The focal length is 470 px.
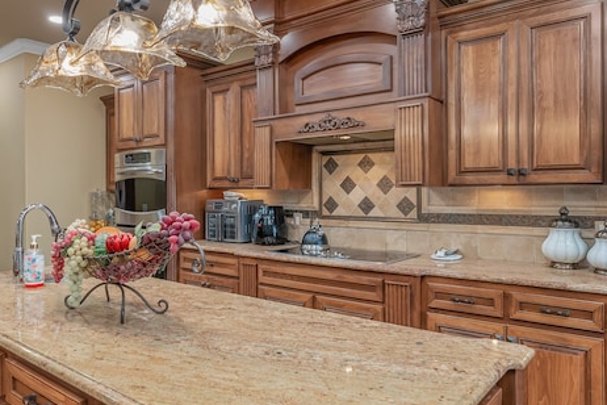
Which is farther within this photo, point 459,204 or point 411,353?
point 459,204

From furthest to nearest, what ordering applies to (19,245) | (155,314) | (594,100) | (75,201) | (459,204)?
(75,201)
(459,204)
(594,100)
(19,245)
(155,314)

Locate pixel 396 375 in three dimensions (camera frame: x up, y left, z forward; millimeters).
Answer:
(-394, -209, 1079)

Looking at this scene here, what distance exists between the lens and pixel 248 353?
3.97ft

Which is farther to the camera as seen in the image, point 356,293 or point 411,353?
point 356,293

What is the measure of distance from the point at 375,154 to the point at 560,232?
134cm

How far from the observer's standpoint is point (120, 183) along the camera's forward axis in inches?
165

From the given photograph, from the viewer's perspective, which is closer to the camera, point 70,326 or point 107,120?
point 70,326

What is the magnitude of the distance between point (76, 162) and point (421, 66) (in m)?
3.74

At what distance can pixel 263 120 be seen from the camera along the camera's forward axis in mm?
3542

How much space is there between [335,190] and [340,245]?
1.42ft

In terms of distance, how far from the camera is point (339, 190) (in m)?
3.72

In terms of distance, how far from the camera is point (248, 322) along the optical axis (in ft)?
4.90

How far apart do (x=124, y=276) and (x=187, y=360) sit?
0.47 m

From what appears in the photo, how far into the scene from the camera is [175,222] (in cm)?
142

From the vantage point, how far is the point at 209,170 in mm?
4043

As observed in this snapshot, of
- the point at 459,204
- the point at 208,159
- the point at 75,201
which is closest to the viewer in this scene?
the point at 459,204

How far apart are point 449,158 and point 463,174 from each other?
12 centimetres

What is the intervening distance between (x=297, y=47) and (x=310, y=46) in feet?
0.31

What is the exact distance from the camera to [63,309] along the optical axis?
1.61m

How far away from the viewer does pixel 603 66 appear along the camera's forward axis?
250 centimetres

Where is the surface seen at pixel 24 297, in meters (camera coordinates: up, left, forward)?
(-0.38, 1.11, 1.79)

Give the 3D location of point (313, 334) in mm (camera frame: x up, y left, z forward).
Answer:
(-389, -28, 1382)
